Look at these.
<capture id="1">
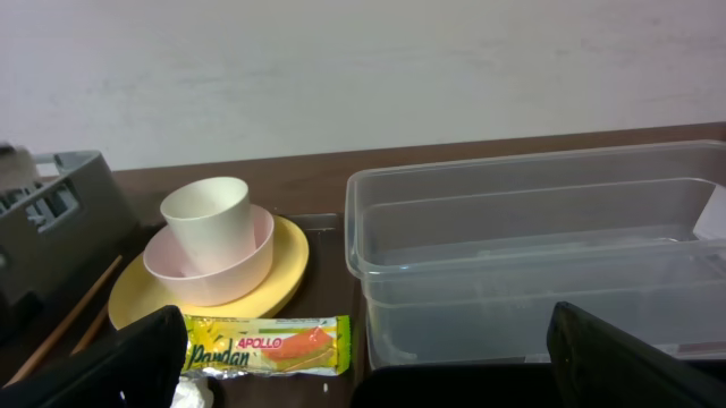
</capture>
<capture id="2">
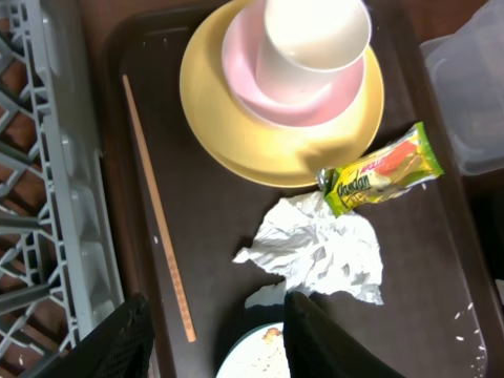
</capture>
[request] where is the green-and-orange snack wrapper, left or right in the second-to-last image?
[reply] left
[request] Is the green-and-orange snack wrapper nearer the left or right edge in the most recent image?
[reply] right
